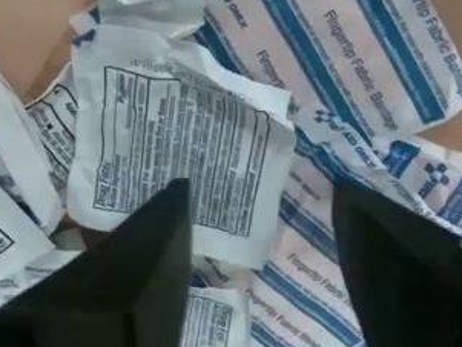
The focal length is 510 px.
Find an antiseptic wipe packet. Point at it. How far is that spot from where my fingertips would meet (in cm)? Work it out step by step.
Where the fingertips would meet: pixel (277, 210), depth ≈ 10.9 cm
Antiseptic wipe packet: pixel (178, 120), depth ≈ 10.6 cm
Forward = object depth - fingertip depth = 10.6 - 10.9 = -0.3 cm
Right of the fingertips ≈ -2.1 cm
Down from the fingertips ≈ -1.9 cm
Straight-line distance = sqrt(forward^2 + right^2 + down^2) = sqrt((-0.3)^2 + (-2.1)^2 + (-1.9)^2) = 2.8 cm
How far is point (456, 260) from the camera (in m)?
0.070
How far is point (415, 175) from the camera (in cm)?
11.3
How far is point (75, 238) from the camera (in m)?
0.122
